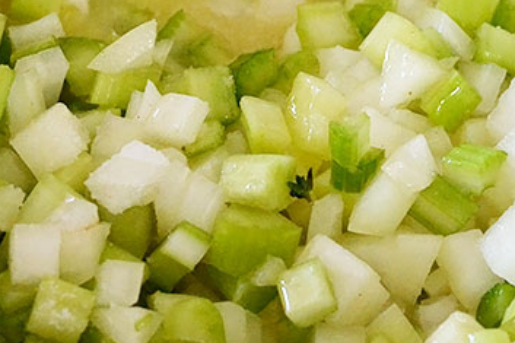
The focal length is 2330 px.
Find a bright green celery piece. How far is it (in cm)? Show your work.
Position in the image: (250, 240)
Edges: (207, 250), (299, 229)
Size in pixels = sqrt((299 - 207)^2 + (250 - 229)^2) = 94 px
True size ≈ 1.4 cm
Depth = focal length * true size / size in pixels = 2330 * 1.4 / 94 = 34.7 cm
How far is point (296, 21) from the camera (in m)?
0.389
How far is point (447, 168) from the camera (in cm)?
36.0
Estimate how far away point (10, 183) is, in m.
0.364
